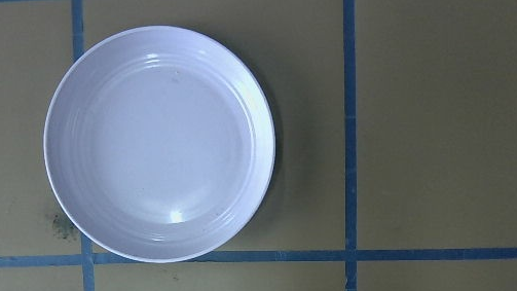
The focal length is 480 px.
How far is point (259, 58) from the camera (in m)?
0.416
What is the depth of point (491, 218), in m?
0.412
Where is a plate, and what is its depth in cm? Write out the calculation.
Location: (158, 131)
Opposite edges: (158, 26), (158, 261)
Size in pixels = 261 − 26 = 235 px
Actual size ≈ 19.7 cm
Depth = focal length × actual size ÷ size in pixels = 480 × 19.7 ÷ 235 = 40.2 cm
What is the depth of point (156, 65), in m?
0.415
